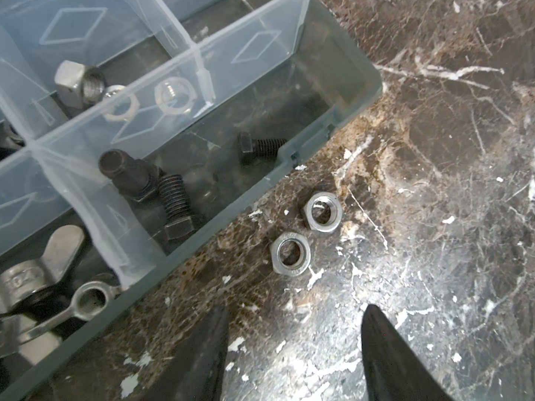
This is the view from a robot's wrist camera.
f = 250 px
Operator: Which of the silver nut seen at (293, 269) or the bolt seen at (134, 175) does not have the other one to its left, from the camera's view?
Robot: the bolt
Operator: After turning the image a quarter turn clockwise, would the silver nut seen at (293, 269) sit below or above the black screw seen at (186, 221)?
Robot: below
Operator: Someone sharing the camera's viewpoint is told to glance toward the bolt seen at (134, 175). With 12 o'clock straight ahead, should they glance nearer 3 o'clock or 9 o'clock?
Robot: 9 o'clock
